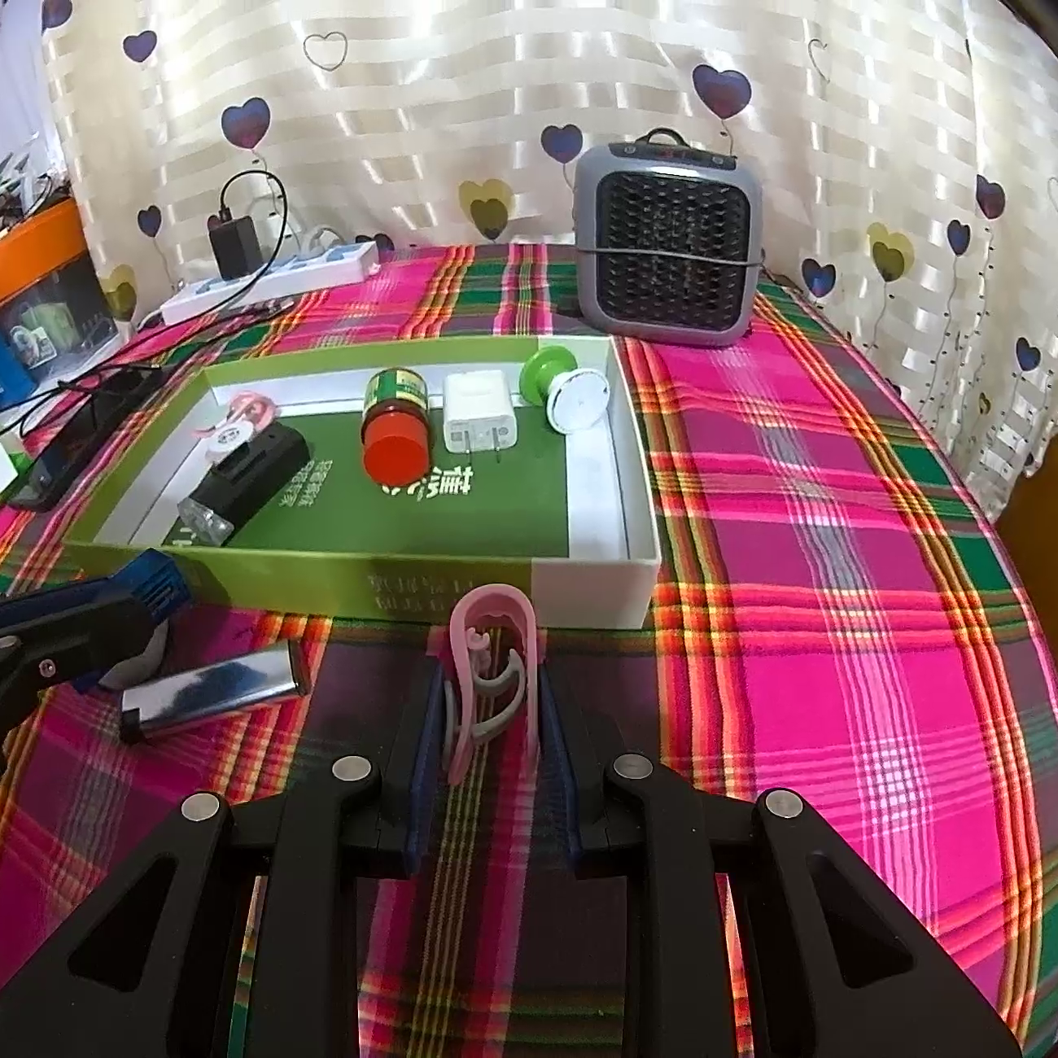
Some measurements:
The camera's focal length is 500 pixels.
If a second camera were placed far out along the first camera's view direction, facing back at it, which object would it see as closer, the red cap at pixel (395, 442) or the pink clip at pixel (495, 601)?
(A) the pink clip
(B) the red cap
B

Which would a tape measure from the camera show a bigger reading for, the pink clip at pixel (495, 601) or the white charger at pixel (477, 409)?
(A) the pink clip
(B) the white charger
B

